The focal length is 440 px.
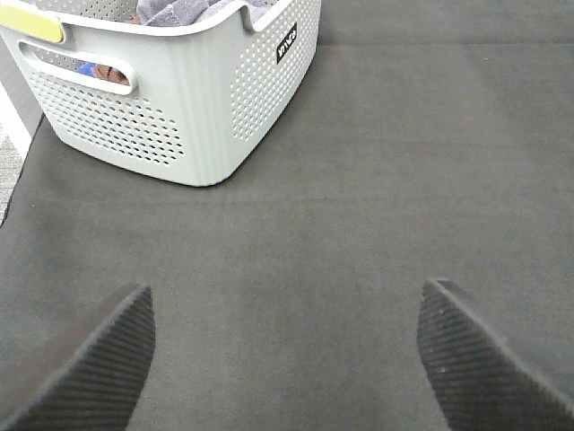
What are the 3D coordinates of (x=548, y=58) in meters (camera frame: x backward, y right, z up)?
(-0.670, 0.394, 0.205)

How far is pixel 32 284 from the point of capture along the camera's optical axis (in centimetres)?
40.6

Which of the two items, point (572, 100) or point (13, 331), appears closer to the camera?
point (13, 331)

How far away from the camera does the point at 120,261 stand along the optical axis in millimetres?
423

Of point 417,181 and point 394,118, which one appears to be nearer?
point 417,181

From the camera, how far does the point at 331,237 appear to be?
17.52 inches

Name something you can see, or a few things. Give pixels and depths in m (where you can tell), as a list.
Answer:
- grey basket [188,127]: 0.410 m
- towel [176,12]

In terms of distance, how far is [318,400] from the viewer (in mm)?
342

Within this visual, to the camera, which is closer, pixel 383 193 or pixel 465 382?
pixel 465 382

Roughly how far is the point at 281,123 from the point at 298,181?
0.342ft

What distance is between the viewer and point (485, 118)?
1.882 feet

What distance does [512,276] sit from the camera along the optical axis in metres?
0.417

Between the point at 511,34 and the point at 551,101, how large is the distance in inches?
6.95

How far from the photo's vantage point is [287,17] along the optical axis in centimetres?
47.0

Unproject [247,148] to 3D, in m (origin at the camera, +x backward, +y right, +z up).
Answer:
(-0.501, -0.042, 0.054)

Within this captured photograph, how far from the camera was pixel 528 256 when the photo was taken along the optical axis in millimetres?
432

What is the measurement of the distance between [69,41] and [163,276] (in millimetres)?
215

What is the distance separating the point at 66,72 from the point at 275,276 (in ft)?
0.875
